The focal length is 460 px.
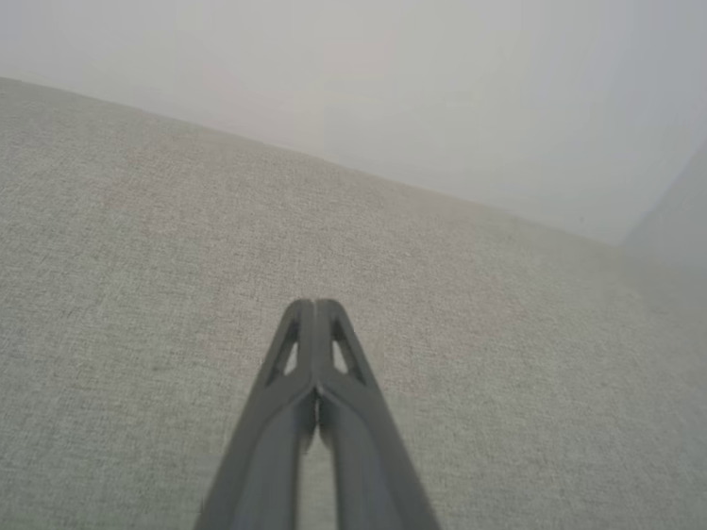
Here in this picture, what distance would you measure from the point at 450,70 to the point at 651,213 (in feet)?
1.40

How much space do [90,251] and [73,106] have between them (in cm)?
22.9

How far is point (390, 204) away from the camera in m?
0.40

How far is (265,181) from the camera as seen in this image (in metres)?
0.37

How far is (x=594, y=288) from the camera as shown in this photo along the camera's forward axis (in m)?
0.40

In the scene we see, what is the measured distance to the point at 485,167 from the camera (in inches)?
28.13

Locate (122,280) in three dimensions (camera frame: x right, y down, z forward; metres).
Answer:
(-0.122, 0.008, 0.234)

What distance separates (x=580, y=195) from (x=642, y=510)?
0.61m

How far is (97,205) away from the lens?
0.904 ft

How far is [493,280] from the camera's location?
0.35 meters

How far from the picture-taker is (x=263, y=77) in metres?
0.60

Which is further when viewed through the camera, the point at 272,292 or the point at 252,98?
the point at 252,98

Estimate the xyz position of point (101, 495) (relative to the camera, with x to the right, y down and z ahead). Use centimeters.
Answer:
(-9.0, 8.3, 16.2)

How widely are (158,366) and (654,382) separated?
315mm

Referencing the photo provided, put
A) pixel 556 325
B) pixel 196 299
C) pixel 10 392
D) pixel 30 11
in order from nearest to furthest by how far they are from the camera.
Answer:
1. pixel 10 392
2. pixel 196 299
3. pixel 556 325
4. pixel 30 11

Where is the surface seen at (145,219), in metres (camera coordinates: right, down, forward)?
(-0.131, -0.029, 0.279)

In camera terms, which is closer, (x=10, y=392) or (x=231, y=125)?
(x=10, y=392)

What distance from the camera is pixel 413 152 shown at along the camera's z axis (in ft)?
2.25

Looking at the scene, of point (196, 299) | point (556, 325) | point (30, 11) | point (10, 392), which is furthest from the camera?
point (30, 11)

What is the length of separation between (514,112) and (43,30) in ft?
2.11

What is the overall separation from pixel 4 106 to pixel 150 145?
0.416 feet

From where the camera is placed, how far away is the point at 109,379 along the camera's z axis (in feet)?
0.63

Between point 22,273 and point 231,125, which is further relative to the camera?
point 231,125
